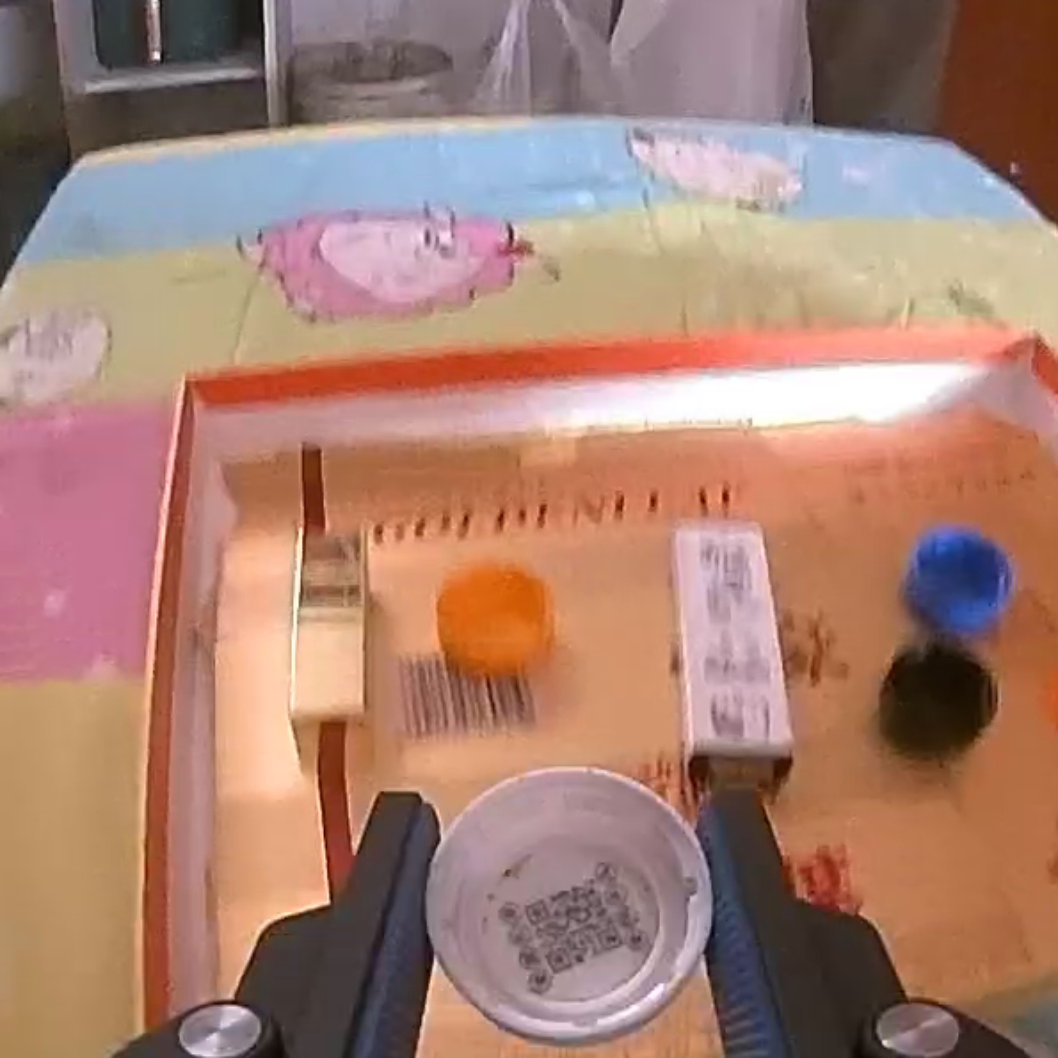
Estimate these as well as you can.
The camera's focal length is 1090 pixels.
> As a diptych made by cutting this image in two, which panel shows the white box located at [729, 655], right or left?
right
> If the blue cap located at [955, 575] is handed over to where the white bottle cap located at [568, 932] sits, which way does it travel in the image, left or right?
left
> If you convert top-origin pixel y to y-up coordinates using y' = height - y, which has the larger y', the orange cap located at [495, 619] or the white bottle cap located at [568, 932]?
the orange cap
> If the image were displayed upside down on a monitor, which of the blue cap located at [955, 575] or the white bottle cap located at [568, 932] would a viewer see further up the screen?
the white bottle cap
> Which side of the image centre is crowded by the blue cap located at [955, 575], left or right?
right
